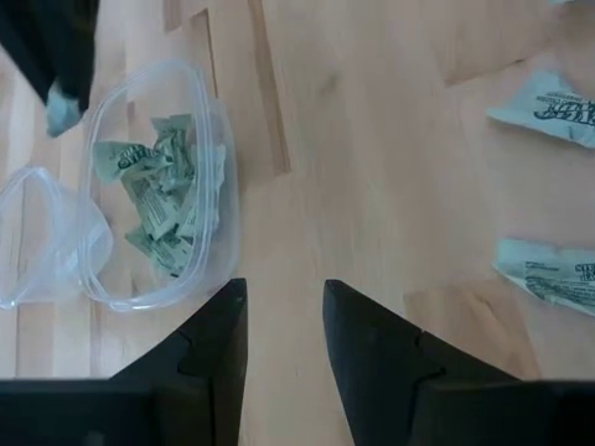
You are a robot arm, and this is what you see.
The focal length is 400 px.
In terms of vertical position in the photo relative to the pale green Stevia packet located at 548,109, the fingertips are further down.
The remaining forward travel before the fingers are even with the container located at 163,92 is 225 mm.
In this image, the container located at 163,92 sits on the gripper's left.
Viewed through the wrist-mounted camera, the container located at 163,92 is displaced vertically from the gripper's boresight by 48 mm up.
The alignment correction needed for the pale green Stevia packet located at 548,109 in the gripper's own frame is 113 mm right and 45 mm up.
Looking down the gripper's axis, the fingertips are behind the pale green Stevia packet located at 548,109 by 74 mm.
